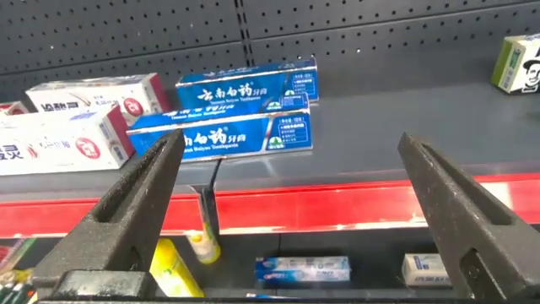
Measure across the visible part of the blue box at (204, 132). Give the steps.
Actual span ≈ 18.0 cm
Edge pixels: (131, 140), (308, 121)
Span in the image = sqrt((308 - 131)^2 + (140 - 121)^2) = 178 px
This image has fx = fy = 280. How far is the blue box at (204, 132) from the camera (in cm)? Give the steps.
Depth = focal length * actual span / span in the image = 280 * 18.0 / 178 = 28.3 cm
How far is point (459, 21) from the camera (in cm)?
41.8
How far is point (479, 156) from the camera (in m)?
0.23
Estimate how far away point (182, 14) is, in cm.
44.5
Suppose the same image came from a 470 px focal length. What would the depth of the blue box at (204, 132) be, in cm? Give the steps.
Depth = focal length * actual span / span in the image = 470 * 18.0 / 178 = 47.5 cm
